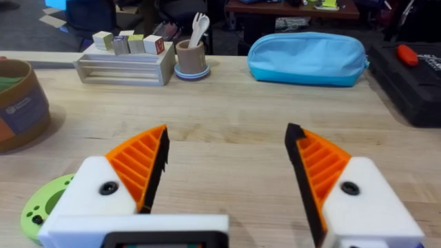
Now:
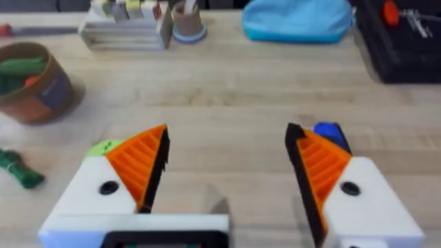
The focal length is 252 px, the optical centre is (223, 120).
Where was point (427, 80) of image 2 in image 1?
out of view
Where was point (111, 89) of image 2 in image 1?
[95, 120]
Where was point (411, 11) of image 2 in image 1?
[427, 55]
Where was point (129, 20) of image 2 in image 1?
[130, 54]
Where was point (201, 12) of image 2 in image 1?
[205, 55]
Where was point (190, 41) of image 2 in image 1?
[192, 79]
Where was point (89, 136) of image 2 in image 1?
[53, 170]
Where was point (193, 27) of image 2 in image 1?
[196, 64]
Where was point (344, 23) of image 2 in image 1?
[357, 65]
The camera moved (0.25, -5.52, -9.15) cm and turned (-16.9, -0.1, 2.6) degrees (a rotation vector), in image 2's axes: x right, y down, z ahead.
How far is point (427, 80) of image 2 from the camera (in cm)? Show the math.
Same point in image 1: out of view, so can't triangulate
Depth ~ 48.6 cm
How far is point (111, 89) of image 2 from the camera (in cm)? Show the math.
Same point in image 1: (95, 120)
Lens distortion: small
Without the rotation = (95, 120) rotated by (16.9, 0.1, -2.6) degrees = (89, 50)
Disparity in y = 50 - 89 = -39 px
Pixels from centre = 50 - 120 = -70 px
Depth = (focal length * move down - pixels from centre * move ahead) / disparity = (252 * (-5.52) - (-70) * (-9.15)) / (-39) = (-1391.04 - 640.5) / (-39) = -2031.54 / (-39) = 52.1 cm
